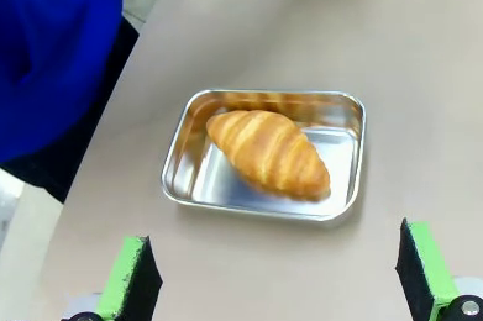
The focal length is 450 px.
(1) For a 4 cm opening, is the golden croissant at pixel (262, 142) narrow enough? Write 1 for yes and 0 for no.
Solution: 0
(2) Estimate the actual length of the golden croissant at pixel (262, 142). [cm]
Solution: around 11.5 cm
